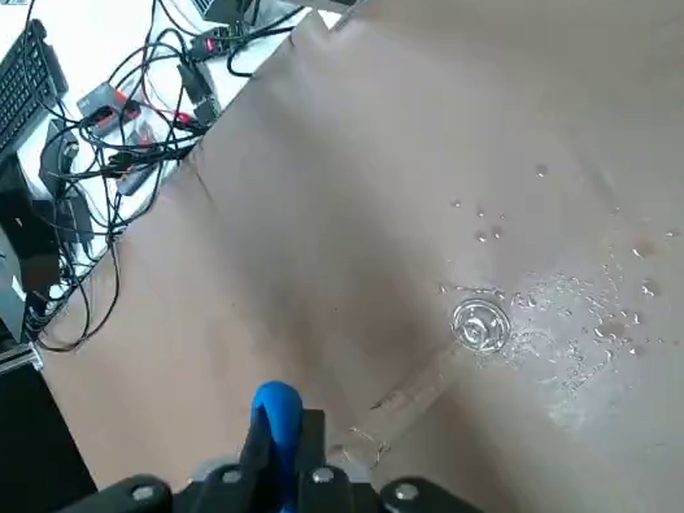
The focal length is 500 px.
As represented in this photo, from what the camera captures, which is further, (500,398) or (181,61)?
(181,61)

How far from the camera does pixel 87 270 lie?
95.4cm

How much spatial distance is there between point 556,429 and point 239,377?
45.5cm

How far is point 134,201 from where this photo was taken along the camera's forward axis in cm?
81.3

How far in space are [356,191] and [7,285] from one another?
914 mm

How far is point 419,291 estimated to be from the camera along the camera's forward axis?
0.56m

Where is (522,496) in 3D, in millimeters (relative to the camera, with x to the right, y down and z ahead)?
(194, 260, 548)

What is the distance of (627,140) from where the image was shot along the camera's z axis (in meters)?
0.42

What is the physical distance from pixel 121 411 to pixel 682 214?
100.8 centimetres

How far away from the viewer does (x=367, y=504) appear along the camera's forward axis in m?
0.11

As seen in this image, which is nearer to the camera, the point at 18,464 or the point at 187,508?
the point at 187,508

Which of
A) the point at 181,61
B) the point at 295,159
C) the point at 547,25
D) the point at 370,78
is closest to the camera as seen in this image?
the point at 547,25

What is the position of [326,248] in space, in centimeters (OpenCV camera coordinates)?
(-2.0, -0.9, 61.4)

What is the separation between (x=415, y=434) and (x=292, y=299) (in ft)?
0.75

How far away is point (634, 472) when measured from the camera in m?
0.48

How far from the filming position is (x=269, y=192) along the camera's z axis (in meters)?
0.64

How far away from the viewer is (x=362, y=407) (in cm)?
64.4

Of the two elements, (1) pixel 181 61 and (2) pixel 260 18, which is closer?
(2) pixel 260 18

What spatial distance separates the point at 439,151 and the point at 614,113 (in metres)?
0.15

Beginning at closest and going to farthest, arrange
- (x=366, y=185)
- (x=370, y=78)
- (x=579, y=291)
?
1. (x=579, y=291)
2. (x=370, y=78)
3. (x=366, y=185)

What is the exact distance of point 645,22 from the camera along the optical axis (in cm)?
39.1

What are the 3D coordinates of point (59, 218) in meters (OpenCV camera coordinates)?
(-0.535, -0.071, 0.923)

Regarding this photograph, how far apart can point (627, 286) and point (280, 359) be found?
0.44 meters
